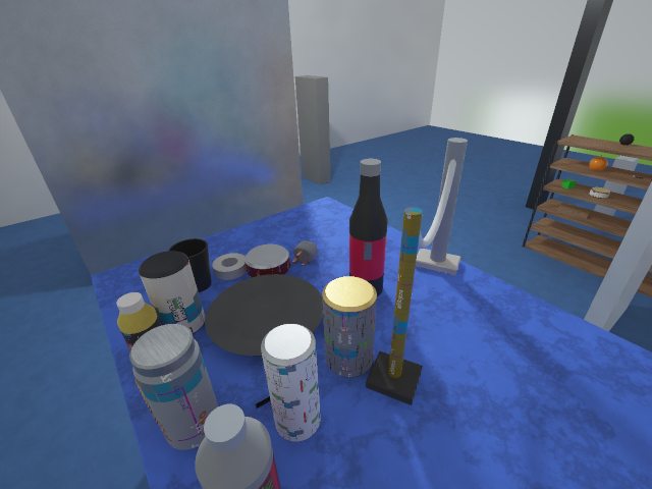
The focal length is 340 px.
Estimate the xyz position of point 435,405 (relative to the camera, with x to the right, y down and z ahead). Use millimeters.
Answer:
(132, 195, 406)

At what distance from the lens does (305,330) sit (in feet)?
1.10

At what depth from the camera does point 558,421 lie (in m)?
0.39

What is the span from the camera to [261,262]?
62.2 cm

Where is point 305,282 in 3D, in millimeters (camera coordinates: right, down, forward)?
(-37, 67, 592)

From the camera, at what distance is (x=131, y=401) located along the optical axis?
42.4 centimetres

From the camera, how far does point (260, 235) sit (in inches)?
30.71

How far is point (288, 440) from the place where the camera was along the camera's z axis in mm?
371

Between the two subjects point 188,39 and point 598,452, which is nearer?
point 598,452

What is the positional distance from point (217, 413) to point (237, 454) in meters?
0.03

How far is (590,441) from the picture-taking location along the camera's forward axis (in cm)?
36.5

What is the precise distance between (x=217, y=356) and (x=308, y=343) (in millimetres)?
222

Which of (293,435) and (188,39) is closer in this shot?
(293,435)

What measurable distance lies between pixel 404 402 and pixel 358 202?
0.28 meters

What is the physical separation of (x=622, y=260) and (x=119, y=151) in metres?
1.55

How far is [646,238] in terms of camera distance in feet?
3.55
